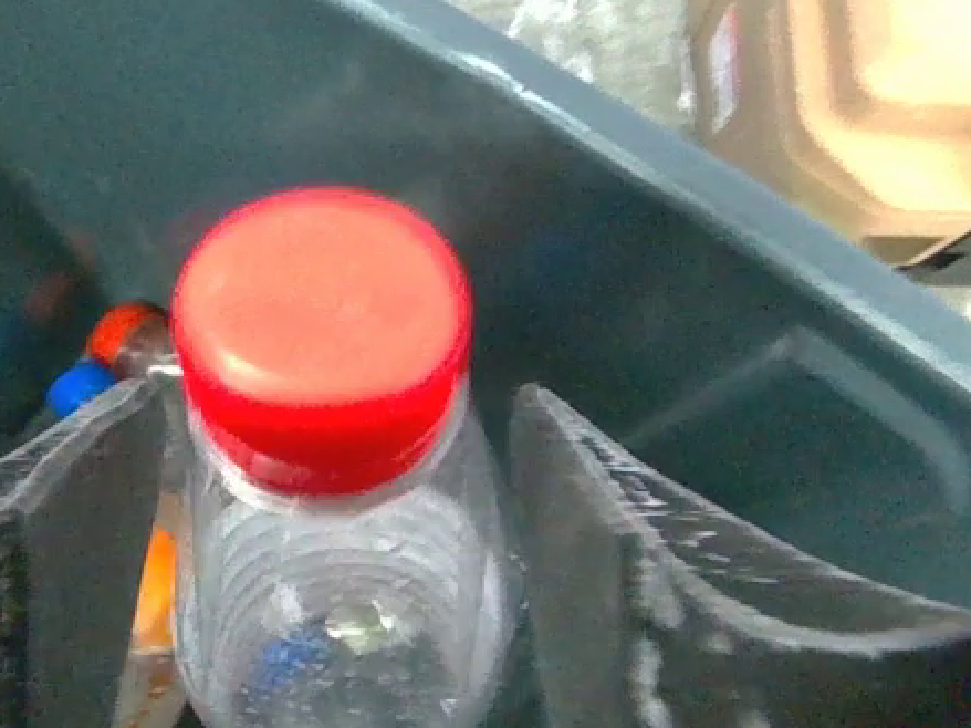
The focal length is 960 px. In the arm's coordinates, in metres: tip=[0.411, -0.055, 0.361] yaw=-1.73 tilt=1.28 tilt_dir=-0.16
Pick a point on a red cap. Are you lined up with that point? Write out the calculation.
Red cap: pixel (321, 288)
Going straight down, the gripper lands at: (336, 401)
Error right in the picture ≈ -0.001 m
Error up in the picture ≈ 0.005 m
Picture right, in the arm's axes = (cos(yaw), sin(yaw)) = (cos(-1.73), sin(-1.73)) = (-0.159, -0.987)
Picture up, in the arm's axes = (-sin(yaw), cos(yaw)) = (0.987, -0.159)
Move = error right × picture right + error up × picture up = -0.001 × (-0.159, -0.987) + 0.005 × (0.987, -0.159) = (0.005, 0.000) m
New position = tip + move = (0.411, -0.055) + (0.005, 0.000) = (0.416, -0.055) m
Distance to move = √(0.005² + 0.000²) = 0.005 m
Lined up (within 0.02 m)? 0.005 < 0.02, so yes
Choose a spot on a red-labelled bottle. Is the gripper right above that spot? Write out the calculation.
Red-labelled bottle: pixel (341, 580)
Going straight down, the gripper lands at: (336, 401)
Error right in the picture ≈ 0.001 m
Error up in the picture ≈ -0.027 m
Picture right, in the arm's axes = (cos(yaw), sin(yaw)) = (cos(-1.73), sin(-1.73)) = (-0.159, -0.987)
Picture up, in the arm's axes = (-sin(yaw), cos(yaw)) = (0.987, -0.159)
Move = error right × picture right + error up × picture up = 0.001 × (-0.159, -0.987) + (-0.027) × (0.987, -0.159) = (-0.027, 0.003) m
New position = tip + move = (0.411, -0.055) + (-0.027, 0.003) = (0.384, -0.052) m
Distance to move = √((-0.027)² + 0.003²) = 0.027 m
Lined up (within 0.02 m)? 0.027 ≥ 0.02, so no
